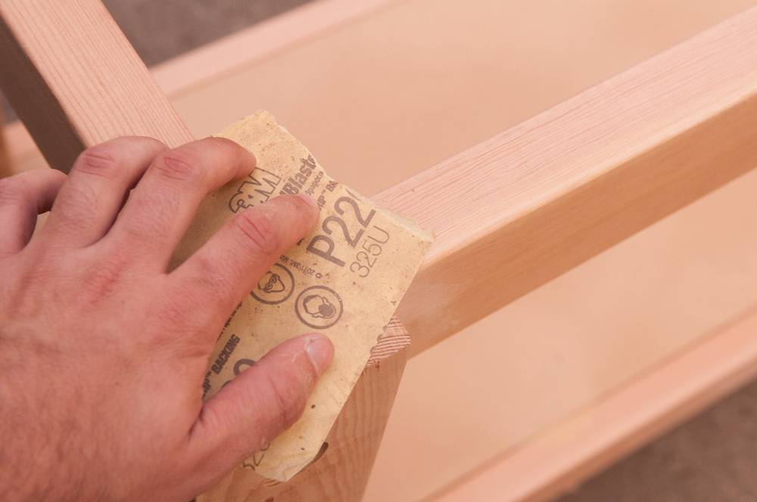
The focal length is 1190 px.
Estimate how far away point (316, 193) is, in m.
0.434
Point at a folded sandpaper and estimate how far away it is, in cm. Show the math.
Location: (307, 283)
Edge pixels: (295, 138), (310, 459)
Span in pixels = sqrt((310 - 295)^2 + (459 - 138)^2) = 321 px
Physical span ≈ 11.5 cm
Distance = focal length * physical span / span in pixels = 1190 * 11.5 / 321 = 42.6 cm
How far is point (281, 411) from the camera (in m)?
0.406
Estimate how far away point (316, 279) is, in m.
0.425
